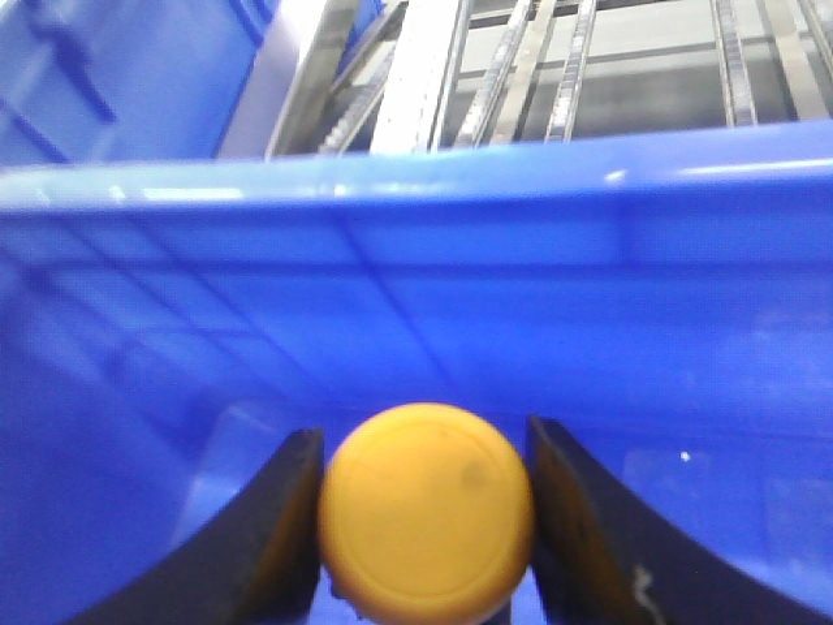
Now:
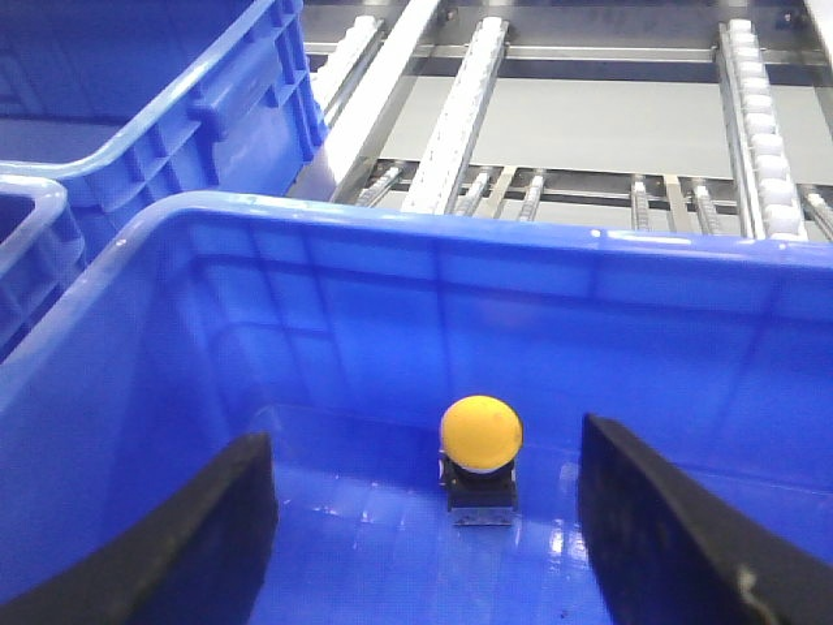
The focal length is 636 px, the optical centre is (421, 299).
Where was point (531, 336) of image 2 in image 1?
[539, 318]
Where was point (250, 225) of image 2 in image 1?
[65, 222]
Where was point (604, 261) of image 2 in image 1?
[638, 205]
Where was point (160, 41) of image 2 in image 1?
out of view
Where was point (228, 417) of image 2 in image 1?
[174, 438]
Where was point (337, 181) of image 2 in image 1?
[297, 69]
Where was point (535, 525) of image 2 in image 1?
hidden
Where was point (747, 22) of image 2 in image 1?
out of view
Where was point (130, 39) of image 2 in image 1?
out of view
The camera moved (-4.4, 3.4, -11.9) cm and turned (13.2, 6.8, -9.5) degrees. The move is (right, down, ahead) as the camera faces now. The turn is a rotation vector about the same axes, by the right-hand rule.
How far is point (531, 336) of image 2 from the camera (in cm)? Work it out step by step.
Same point in image 1: (539, 318)
Lens distortion: small
With the camera's turn undone = (539, 318) rotated by (-13.2, -6.8, 9.5) degrees = (448, 480)
Shift in y = 480 - 336 = 144 px
Pixels from centre = 480 - 299 = 181 px
Depth = (focal length × move down - pixels from centre × move ahead) / shift = (636 × 3.4 - 181 × (-11.9)) / 144 = (2162.4 - (-2153.9)) / 144 = 4316.3 / 144 = 30.0 cm
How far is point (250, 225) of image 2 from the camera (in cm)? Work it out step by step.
Same point in image 1: (65, 222)
Lens distortion: small
With the camera's turn undone = (65, 222) rotated by (-13.2, -6.8, 9.5) degrees = (-29, 300)
Shift in x = -29 - 250 = -279 px
Pixels from centre = -29 - 421 = -450 px
Depth = (focal length × move right - pixels from centre × move ahead) / shift = (636 × (-4.4) - (-450) × (-11.9)) / (-279) = (-2798.4 - 5355) / (-279) = -8153.4 / (-279) = 29.2 cm
